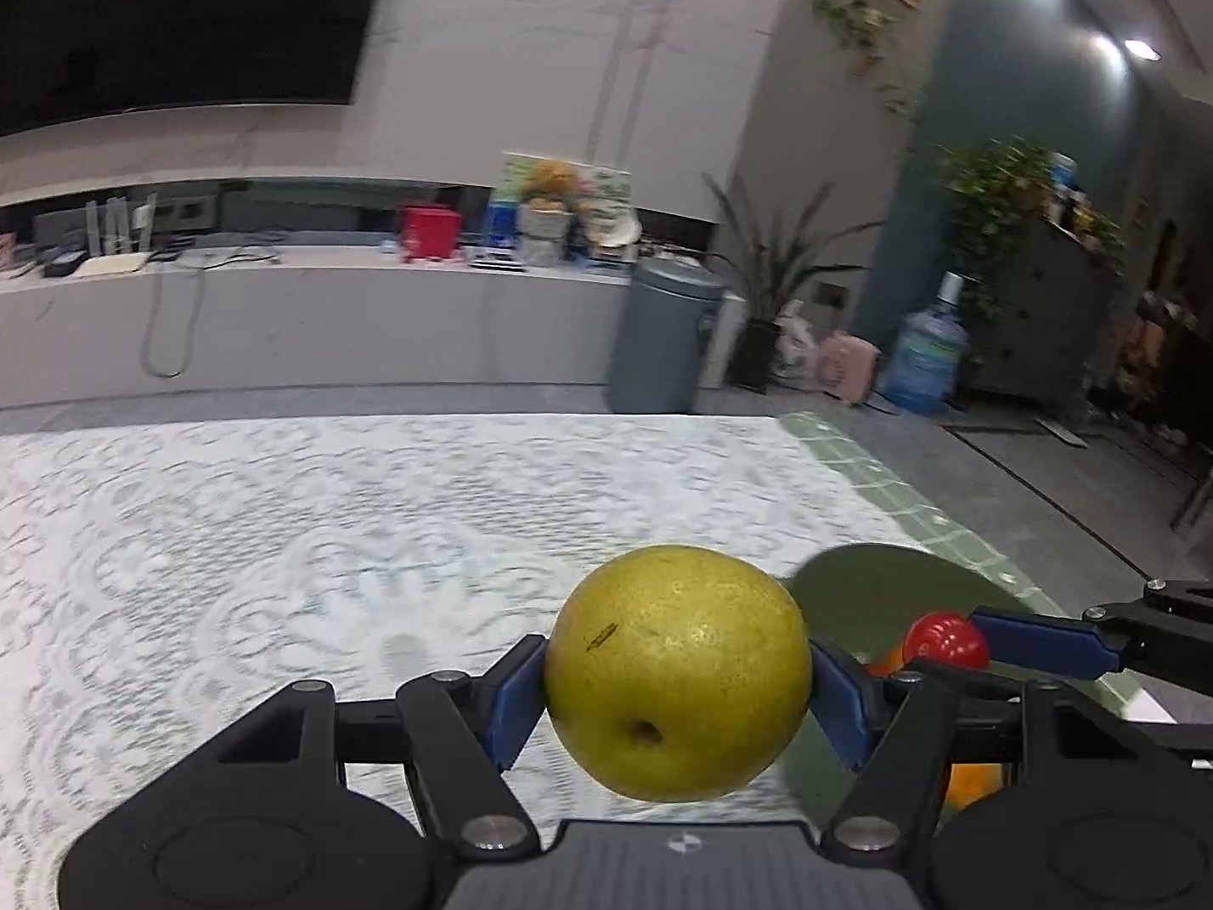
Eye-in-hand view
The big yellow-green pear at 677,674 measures 6 centimetres across.
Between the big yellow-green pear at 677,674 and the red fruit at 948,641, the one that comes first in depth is the big yellow-green pear.
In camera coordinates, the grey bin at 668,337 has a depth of 153 centimetres.
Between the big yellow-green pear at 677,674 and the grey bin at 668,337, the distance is 148 centimetres.
